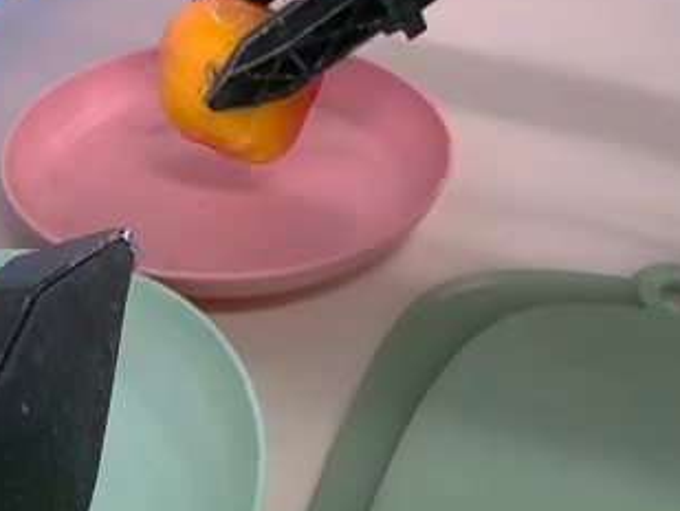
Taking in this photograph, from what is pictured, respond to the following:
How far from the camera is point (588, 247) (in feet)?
1.147

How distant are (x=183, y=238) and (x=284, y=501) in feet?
0.408

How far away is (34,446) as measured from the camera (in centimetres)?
7.3

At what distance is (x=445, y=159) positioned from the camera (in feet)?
1.190

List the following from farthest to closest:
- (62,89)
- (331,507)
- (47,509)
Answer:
(62,89)
(331,507)
(47,509)

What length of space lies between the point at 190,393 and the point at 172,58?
0.134m

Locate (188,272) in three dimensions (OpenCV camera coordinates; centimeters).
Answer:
(-5.6, 0.6, 32.1)

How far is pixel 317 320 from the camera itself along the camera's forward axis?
0.314m

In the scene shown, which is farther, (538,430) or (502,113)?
(502,113)

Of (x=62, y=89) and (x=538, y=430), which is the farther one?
(x=62, y=89)

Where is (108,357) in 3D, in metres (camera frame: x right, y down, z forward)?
(-0.025, 0.011, 0.094)

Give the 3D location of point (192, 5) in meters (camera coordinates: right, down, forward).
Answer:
(-0.057, -0.097, 0.333)

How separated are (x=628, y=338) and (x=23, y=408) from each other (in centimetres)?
26.7

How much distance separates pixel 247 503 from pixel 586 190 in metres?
0.221

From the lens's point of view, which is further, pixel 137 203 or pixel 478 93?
pixel 478 93

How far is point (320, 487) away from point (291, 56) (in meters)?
0.150

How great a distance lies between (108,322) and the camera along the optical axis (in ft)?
0.307

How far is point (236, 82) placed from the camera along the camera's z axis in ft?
1.035

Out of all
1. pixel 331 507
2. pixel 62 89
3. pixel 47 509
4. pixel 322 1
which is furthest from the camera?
pixel 62 89

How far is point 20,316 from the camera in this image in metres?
0.073

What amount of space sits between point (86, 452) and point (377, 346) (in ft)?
0.728

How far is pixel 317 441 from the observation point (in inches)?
10.71

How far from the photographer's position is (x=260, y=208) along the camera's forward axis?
14.20 inches
